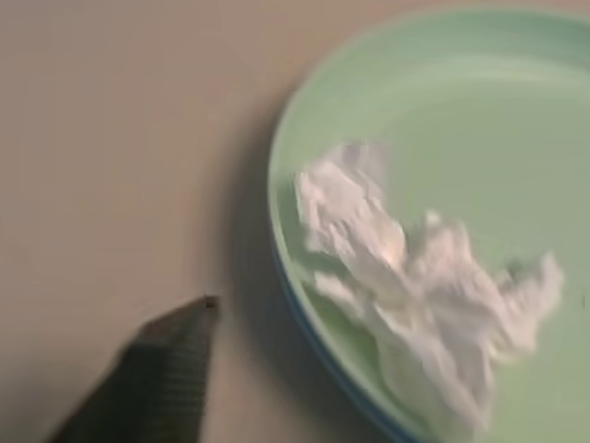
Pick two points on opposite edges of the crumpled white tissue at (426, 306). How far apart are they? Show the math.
Actual size ≈ 7.4 cm
Endpoints: (305, 234), (516, 359)
Apparent size = √((516 − 305)² + (359 − 234)²) = 245 px
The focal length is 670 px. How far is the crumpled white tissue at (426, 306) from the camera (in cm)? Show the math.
Distance = focal length × actual size ÷ apparent size = 670 × 7.4 ÷ 245 = 20.2 cm
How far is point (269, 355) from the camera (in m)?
0.201
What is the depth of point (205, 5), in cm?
28.5
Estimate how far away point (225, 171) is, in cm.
23.8
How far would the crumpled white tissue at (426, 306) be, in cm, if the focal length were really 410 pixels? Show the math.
Distance = focal length × actual size ÷ apparent size = 410 × 7.4 ÷ 245 = 12.4 cm
